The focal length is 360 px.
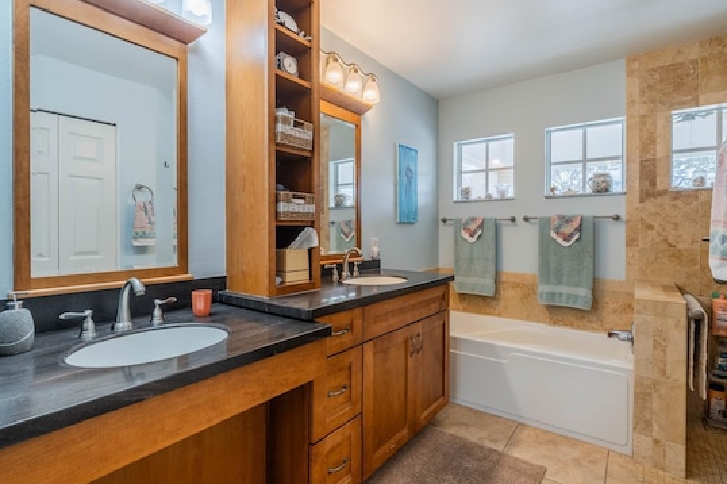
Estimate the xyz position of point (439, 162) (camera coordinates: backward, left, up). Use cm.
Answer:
(-342, -73, 76)

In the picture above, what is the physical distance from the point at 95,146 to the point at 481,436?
239cm

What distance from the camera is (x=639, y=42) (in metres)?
2.34

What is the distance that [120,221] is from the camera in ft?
4.46

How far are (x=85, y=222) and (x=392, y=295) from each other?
4.10 ft

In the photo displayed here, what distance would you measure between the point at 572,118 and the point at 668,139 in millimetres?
627

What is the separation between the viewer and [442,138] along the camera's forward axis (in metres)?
3.40

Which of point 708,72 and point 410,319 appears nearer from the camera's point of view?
point 410,319

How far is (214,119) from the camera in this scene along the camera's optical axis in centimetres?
164

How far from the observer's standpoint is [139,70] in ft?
4.55

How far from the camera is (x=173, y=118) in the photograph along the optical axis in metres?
1.49

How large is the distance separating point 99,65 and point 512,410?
2.77 m

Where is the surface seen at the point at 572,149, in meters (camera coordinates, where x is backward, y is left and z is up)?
(-2.83, -1.66, 0.74)

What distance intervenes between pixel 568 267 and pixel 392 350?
1.74 m

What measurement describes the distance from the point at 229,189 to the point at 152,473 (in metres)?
1.10

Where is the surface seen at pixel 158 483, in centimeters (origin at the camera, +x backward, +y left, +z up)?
(-118, 65, -77)

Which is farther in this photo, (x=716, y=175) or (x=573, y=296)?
(x=573, y=296)

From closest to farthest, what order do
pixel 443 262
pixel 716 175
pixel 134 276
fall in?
1. pixel 716 175
2. pixel 134 276
3. pixel 443 262

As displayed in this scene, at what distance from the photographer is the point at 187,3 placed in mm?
1454

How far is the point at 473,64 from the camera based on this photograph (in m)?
2.67

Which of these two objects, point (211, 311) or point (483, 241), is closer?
point (211, 311)

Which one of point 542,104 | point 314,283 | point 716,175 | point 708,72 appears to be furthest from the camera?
point 542,104

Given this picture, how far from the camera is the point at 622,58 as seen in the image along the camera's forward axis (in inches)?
100
